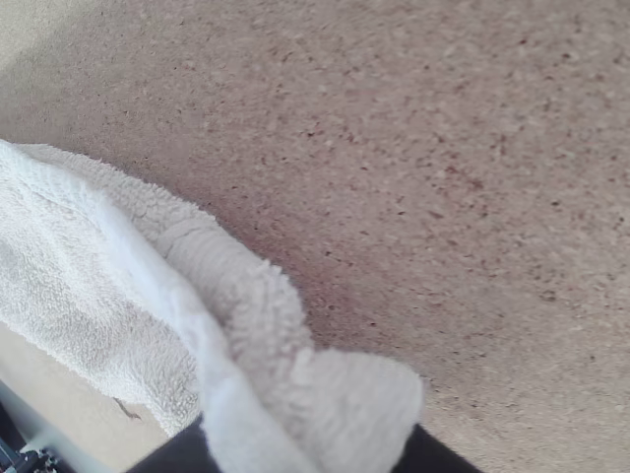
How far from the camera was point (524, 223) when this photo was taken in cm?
8.9

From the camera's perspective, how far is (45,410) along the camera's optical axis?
36.5 cm

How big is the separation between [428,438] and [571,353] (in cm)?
5.1

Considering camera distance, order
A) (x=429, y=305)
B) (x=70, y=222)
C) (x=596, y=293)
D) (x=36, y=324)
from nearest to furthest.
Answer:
(x=596, y=293)
(x=429, y=305)
(x=70, y=222)
(x=36, y=324)

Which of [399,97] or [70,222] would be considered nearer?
[399,97]

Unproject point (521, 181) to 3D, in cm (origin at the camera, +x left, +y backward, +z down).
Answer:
(-3.3, -8.6, -1.1)

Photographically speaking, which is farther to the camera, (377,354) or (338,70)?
(377,354)

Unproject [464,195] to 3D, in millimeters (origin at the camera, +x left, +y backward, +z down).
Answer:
(-25, -93, -9)

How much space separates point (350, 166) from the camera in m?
0.10

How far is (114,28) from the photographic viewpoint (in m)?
0.12

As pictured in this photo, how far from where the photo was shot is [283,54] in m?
0.10

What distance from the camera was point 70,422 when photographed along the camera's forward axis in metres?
0.33

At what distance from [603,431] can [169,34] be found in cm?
13.3

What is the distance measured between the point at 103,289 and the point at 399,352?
0.276 ft

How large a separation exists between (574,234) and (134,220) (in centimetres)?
9.5

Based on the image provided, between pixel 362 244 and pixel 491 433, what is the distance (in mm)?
55

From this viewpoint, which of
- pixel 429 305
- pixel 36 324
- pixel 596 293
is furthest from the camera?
pixel 36 324

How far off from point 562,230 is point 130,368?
123mm

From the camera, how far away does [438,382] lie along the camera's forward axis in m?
0.12

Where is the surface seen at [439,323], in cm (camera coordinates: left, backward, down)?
(-2.4, -11.0, 1.5)

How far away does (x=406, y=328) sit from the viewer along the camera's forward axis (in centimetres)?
11.5

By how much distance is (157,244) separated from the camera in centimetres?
11.5

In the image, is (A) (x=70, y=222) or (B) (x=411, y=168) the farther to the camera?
(A) (x=70, y=222)
